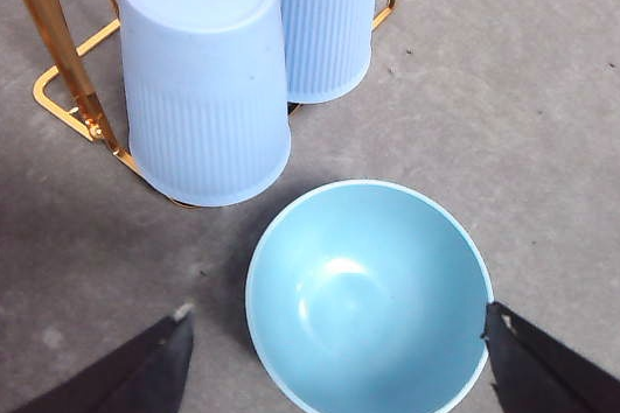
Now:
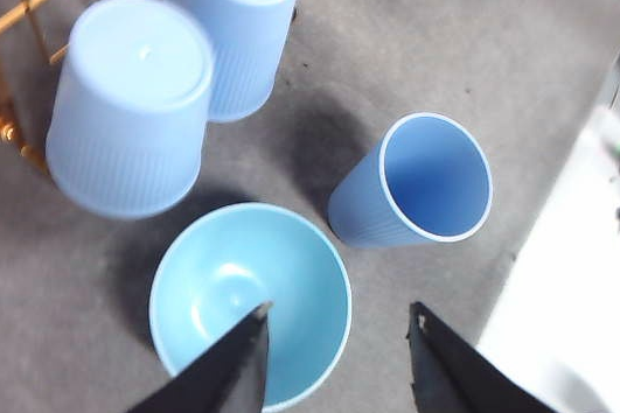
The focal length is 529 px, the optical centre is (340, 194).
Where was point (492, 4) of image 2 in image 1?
out of view
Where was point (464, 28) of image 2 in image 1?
out of view
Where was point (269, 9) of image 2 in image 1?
out of view
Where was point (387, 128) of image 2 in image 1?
[512, 112]
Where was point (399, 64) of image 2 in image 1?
[521, 43]
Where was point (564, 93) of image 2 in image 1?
out of view
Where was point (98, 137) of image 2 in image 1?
[158, 84]
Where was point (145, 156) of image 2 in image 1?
[213, 109]
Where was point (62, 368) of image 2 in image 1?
hidden
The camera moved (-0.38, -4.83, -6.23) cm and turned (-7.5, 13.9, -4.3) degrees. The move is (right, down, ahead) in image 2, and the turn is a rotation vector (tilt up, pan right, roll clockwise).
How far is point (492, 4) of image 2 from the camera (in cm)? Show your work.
Match in image 1: out of view, so can't triangulate
Depth by eye: about 55.6 cm
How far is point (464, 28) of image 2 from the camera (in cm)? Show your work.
Match in image 1: out of view, so can't triangulate
Depth by eye: about 52.9 cm
